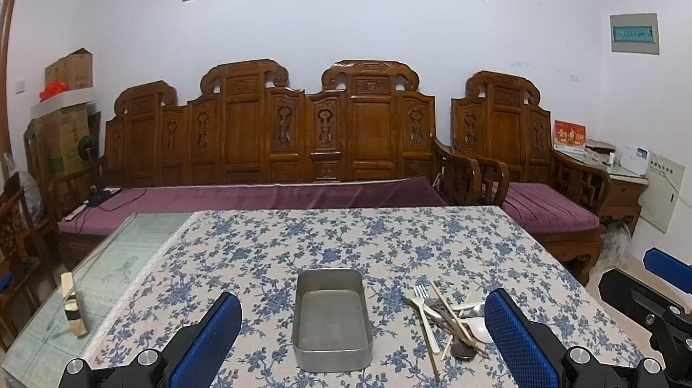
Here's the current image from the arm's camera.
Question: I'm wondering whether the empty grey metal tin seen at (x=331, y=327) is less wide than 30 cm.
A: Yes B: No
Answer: A

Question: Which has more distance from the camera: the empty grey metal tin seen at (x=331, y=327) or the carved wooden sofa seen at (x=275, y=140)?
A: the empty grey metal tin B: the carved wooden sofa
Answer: B

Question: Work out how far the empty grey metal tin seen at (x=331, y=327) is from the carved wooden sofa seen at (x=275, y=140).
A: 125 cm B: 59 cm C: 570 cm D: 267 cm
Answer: A

